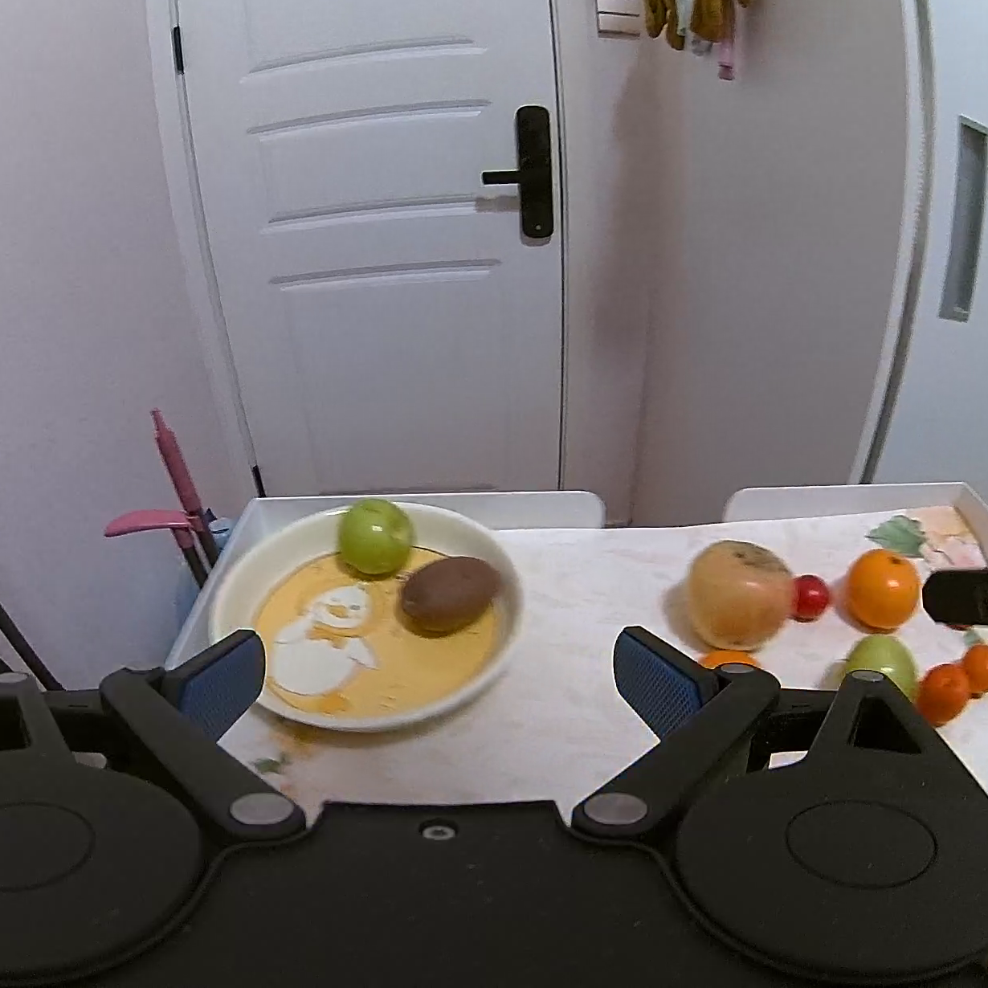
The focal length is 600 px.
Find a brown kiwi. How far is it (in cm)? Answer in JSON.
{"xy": [450, 593], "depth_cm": 36.0}
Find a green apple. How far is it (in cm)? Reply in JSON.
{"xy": [373, 536], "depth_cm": 40.1}
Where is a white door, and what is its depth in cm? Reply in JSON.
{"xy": [384, 226], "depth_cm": 113.1}
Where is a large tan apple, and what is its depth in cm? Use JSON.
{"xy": [737, 595], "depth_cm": 31.8}
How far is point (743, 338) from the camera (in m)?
0.75
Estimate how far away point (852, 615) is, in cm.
35.6
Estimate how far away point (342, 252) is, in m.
1.17
